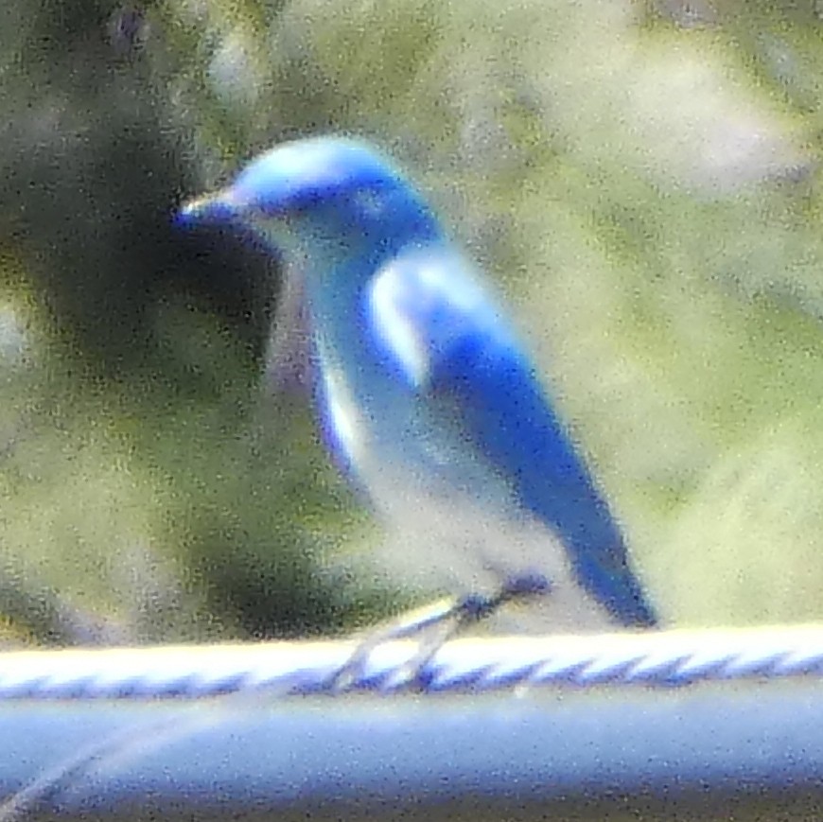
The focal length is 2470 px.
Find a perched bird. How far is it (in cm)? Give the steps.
Pixel: (432, 386)
Edges: (273, 148), (587, 624)
Size in the image = sqrt((587 - 273)^2 + (624 - 148)^2) = 570 px
Actual size: about 12.7 cm
Distance = focal length * actual size / size in the image = 2470 * 12.7 / 570 = 55.0 cm
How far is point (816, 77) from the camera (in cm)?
73.0
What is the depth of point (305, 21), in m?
0.729
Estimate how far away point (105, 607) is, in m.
0.680
